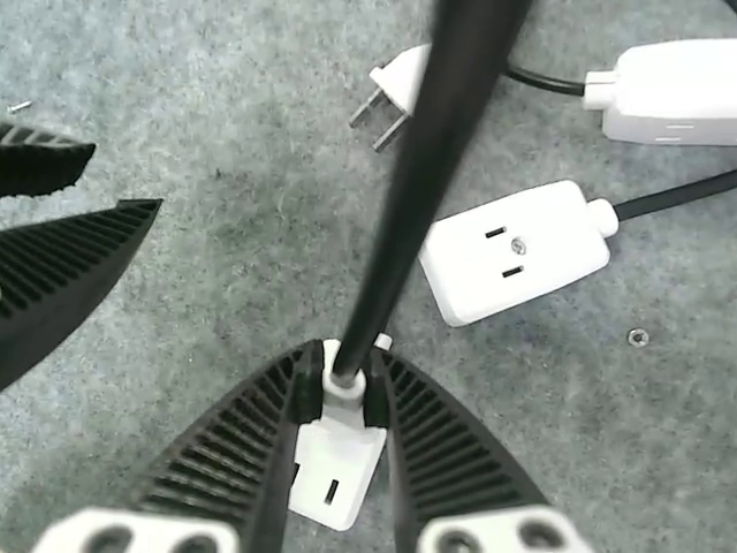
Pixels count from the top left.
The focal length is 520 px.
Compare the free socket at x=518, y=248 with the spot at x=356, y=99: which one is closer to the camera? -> free socket at x=518, y=248
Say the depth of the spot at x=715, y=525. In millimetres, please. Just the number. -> 157
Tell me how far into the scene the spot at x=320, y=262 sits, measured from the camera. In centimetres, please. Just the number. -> 18.4
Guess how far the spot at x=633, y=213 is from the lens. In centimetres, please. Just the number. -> 16.7
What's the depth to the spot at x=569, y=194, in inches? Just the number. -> 5.9
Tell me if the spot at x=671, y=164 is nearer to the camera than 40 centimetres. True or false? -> true
